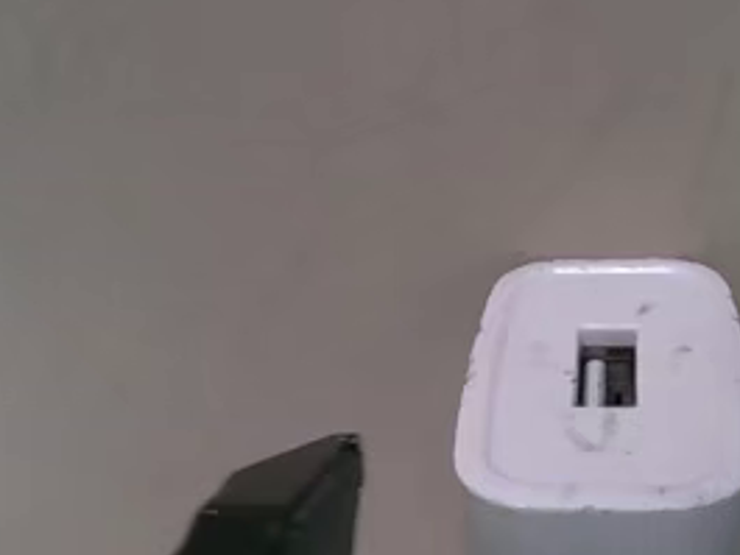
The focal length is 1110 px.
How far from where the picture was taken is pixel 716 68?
0.096 meters

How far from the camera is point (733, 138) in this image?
0.325 feet

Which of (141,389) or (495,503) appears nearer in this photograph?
(495,503)

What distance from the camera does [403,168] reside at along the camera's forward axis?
0.350 feet

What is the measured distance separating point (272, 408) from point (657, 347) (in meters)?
0.043

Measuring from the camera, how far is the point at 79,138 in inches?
4.36

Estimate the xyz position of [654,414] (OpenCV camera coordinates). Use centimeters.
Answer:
(2.4, 1.1, 8.9)

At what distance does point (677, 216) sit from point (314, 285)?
0.037 m

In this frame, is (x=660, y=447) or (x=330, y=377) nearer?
(x=660, y=447)

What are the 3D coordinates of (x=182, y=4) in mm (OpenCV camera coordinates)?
(-16, -24, 103)

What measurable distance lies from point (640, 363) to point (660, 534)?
18 millimetres

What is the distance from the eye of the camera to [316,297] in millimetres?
114

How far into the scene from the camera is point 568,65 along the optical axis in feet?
0.325

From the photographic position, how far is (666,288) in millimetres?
101

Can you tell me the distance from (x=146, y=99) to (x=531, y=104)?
0.117ft

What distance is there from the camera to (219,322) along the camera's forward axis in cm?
11.7

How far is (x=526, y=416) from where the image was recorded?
0.092 m

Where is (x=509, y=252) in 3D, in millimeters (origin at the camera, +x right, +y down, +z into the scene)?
(14, -2, 109)

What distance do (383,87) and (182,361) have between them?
0.122 ft
